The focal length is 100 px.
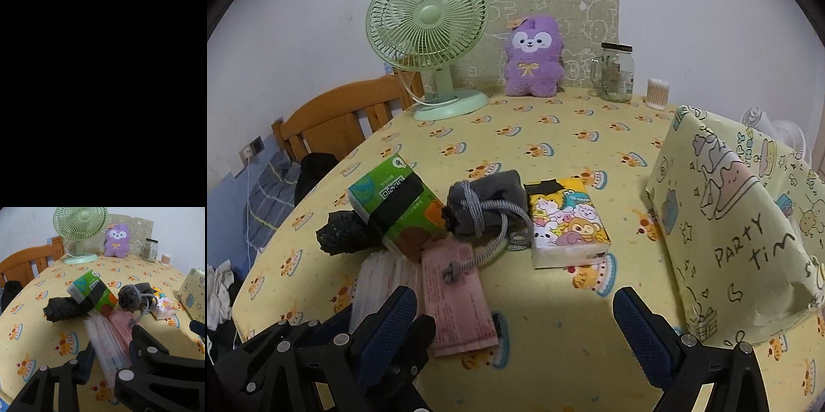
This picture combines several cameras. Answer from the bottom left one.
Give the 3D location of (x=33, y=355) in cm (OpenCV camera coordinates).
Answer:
(-10.1, 6.4, 11.4)

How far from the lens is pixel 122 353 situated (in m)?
0.102

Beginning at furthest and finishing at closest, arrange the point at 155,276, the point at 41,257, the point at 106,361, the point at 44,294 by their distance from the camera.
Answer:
1. the point at 41,257
2. the point at 155,276
3. the point at 44,294
4. the point at 106,361

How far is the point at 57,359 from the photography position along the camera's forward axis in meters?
0.115

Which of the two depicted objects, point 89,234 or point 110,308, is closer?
point 110,308

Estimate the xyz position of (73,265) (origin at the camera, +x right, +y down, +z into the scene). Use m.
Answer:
(-0.122, -0.182, 0.394)

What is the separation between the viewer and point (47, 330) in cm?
14.9

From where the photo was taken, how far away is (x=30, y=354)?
0.115m

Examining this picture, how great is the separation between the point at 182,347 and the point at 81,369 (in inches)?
6.06

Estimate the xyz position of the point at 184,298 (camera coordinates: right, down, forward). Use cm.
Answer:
(19.7, -2.9, 19.1)

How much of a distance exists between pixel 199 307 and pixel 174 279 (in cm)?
24.1

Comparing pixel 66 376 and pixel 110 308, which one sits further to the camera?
pixel 110 308

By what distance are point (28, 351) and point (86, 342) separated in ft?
0.313

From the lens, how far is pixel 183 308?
19.5 centimetres

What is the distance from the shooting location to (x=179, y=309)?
191 mm

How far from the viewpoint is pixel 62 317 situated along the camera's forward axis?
0.139m

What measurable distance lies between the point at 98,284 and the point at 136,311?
86mm

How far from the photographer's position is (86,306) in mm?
146

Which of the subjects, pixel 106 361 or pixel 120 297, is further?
pixel 120 297

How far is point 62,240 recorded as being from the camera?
511mm

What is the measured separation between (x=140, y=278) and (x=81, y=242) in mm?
326

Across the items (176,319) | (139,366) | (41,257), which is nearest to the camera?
(139,366)

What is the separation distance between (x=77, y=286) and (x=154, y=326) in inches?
5.40
